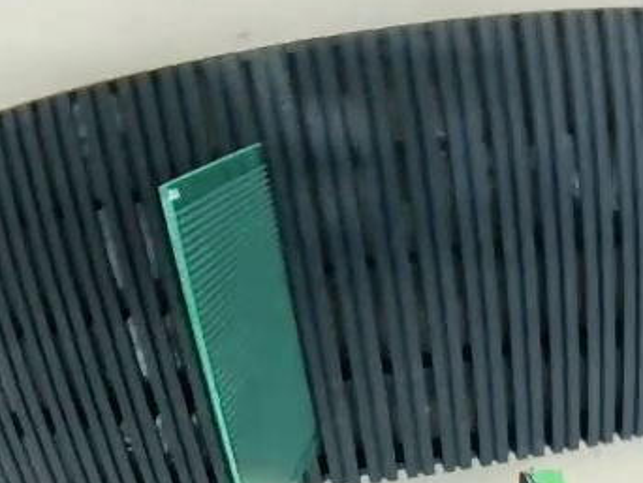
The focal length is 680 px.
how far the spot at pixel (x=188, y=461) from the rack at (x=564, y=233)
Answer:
17.8cm
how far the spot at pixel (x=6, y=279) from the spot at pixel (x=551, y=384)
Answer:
22.5cm
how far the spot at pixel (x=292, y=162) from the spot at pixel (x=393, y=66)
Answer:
4.9cm
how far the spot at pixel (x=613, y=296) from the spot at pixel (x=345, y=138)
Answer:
12.1cm
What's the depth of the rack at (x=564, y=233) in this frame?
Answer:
24.8cm
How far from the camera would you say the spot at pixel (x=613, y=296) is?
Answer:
25.1cm
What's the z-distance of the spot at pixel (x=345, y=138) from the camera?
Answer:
24.2cm
